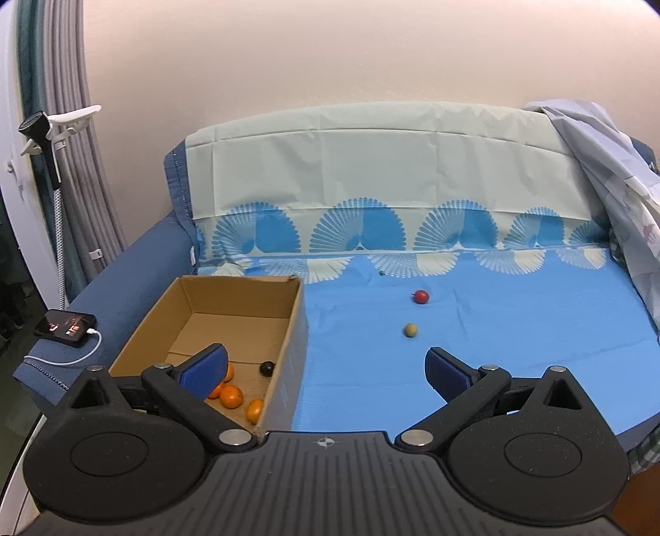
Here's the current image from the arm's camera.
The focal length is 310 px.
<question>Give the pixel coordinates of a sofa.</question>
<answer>495,330</answer>
